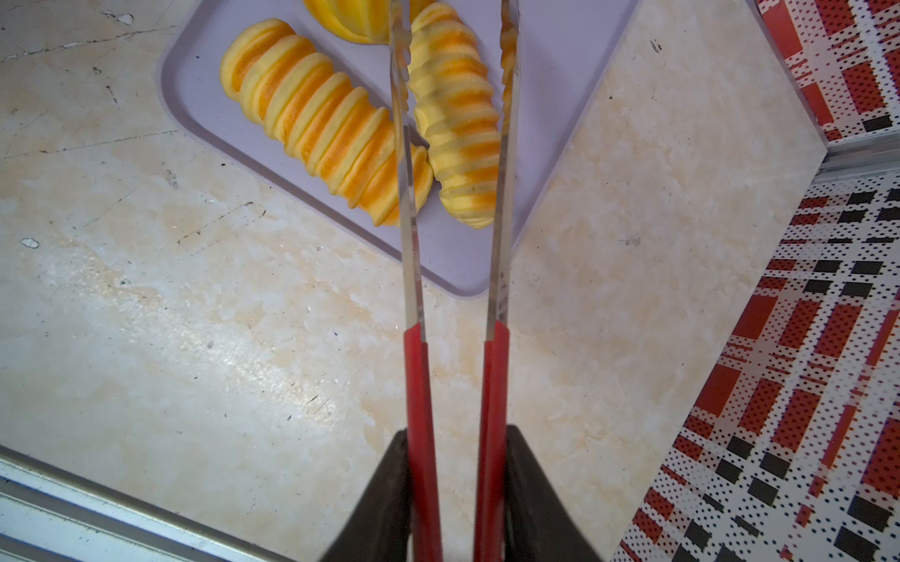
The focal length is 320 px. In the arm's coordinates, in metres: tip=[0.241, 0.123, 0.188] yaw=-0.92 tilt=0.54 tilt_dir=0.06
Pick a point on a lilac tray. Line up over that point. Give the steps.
Lilac tray: at (570, 33)
Where the gripper would land: (384, 334)
Gap right in the picture ≈ 0.168 m
Gap up in the picture ≈ 0.253 m
Picture right, in the arm's axes = (cos(yaw), sin(yaw)) = (cos(-0.92), sin(-0.92)) = (0.606, -0.796)
Picture up, in the arm's axes = (-sin(yaw), cos(yaw)) = (0.796, 0.606)
Move = gap right · picture right + gap up · picture up = 0.168 · (0.606, -0.796) + 0.253 · (0.796, 0.606) = (0.303, 0.020) m
Goal = tip + move = (0.241, 0.123) + (0.303, 0.020) = (0.544, 0.143) m
Distance to move = √(0.303² + 0.020²) = 0.304 m
Lined up to begin with (within 0.02 m)? 0.304 ≥ 0.02, so no
